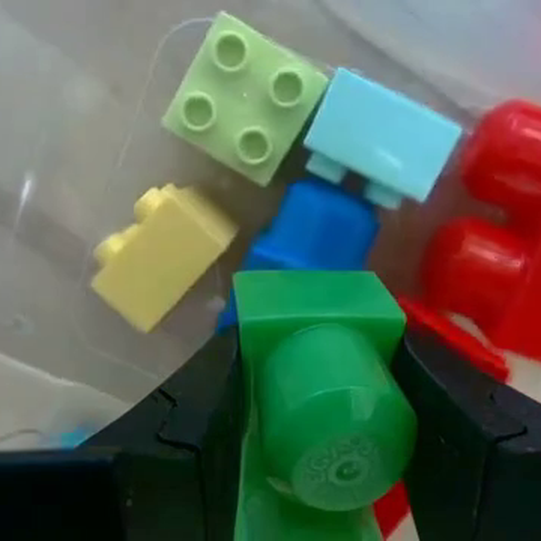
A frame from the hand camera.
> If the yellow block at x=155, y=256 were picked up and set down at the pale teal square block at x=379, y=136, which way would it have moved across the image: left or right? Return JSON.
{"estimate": "right"}
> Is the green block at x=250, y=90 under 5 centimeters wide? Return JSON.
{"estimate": true}
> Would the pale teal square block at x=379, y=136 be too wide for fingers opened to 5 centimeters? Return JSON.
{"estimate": false}
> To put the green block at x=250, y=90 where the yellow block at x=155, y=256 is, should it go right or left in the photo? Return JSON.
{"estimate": "left"}
